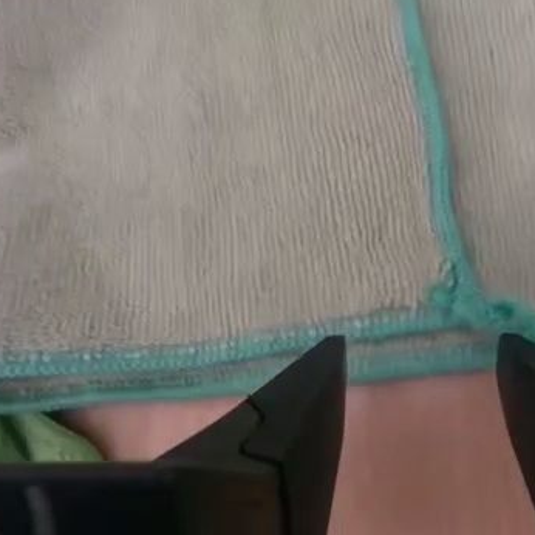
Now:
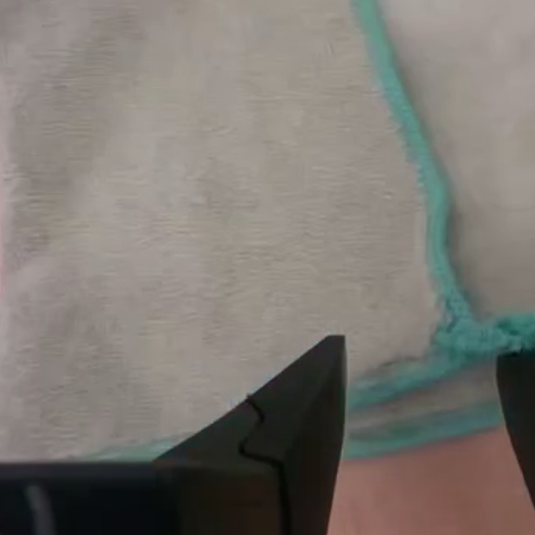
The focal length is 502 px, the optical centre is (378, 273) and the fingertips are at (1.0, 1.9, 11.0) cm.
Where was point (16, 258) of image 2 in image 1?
out of view
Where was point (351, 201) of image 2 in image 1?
[353, 136]
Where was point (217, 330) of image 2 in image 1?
[202, 245]
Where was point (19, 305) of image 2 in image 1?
out of view
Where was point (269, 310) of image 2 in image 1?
[259, 233]
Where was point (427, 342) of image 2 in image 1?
[422, 296]
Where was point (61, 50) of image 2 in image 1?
out of view
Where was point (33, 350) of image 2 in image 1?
[1, 239]
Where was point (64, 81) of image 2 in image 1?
out of view
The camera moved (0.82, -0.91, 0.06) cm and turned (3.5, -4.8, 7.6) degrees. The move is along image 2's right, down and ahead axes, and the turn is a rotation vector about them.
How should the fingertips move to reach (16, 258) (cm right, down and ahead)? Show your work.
Match in image 1: out of view, so can't triangulate
Depth ~ 17.6 cm
Right of the camera ~ -12.9 cm
Down from the camera ~ -0.5 cm
From the fingertips = (right, down, depth) - fingertips = (-12.9, -0.5, 17.6) - (1.0, 1.9, 11.0) = (-13.9, -2.4, 6.6) cm
Between the fingers? no
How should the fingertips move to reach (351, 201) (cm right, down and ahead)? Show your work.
Match in image 1: (353, 136)
Lens distortion: small
With the camera's turn undone = (353, 136) rotated by (-3.5, 4.8, -7.6) degrees = (379, 170)
Shift in y = 170 - 201 = -31 px
Pixels from centre = 170 - 273 = -103 px
Depth = (focal length * move down - pixels from centre * move ahead) / shift = (502 * (-0.91) - (-103) * 0.06) / (-31) = (-456.82 - (-6.18)) / (-31) = -450.64 / (-31) = 14.5 cm
Right of the camera = (x - centre x) * depth / focal length = (351 - 378) * 14.5 / 502 = -0.8 cm
Down from the camera = (y - centre y) * depth / focal length = (201 - 273) * 14.5 / 502 = -2.1 cm
From the fingertips = (right, down, depth) - fingertips = (-0.8, -2.1, 14.5) - (1.0, 1.9, 11.0) = (-1.8, -4.0, 3.5) cm
Between the fingers? no
